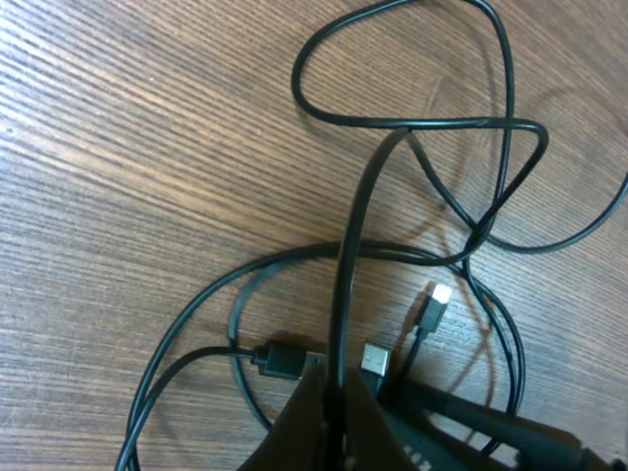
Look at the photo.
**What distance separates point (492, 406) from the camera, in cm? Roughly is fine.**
24 cm

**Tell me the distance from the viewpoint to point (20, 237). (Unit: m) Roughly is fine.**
0.14 m

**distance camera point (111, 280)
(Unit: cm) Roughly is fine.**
15 cm

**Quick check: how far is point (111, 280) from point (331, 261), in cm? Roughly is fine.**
9 cm

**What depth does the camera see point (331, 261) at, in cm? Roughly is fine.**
18 cm

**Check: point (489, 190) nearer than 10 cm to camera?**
no

